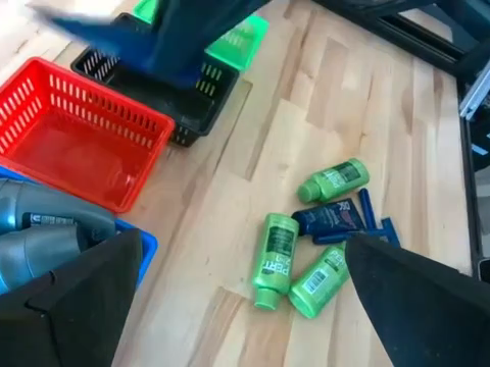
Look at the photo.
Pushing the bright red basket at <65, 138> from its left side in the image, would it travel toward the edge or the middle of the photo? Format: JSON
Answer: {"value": "the middle"}
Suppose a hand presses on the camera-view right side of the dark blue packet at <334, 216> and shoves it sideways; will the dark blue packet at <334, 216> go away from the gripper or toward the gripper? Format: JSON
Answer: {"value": "toward the gripper"}
